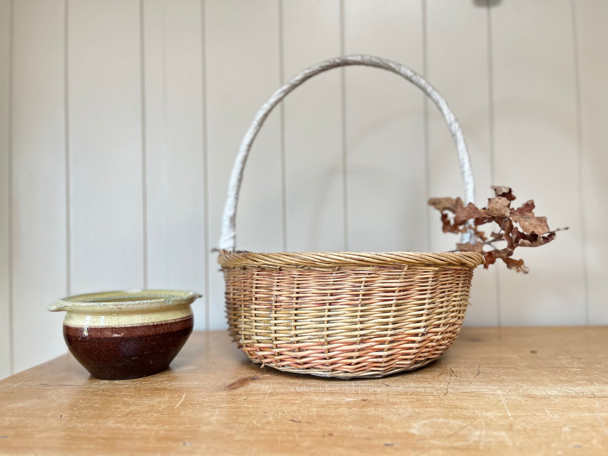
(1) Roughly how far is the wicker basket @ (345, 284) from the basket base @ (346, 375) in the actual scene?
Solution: Around 3.7 inches.
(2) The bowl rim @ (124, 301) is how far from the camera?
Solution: I'd estimate 21.2 inches.
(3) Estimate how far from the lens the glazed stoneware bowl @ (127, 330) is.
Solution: Roughly 19.2 inches.
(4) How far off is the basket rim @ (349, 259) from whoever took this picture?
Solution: About 18.1 inches from the camera.
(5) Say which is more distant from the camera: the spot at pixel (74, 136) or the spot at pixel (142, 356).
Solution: My answer is the spot at pixel (74, 136).
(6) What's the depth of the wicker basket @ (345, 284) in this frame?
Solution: Approximately 18.6 inches.
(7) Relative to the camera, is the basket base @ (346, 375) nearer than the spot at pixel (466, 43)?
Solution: Yes
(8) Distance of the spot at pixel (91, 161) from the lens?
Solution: Approximately 31.4 inches.
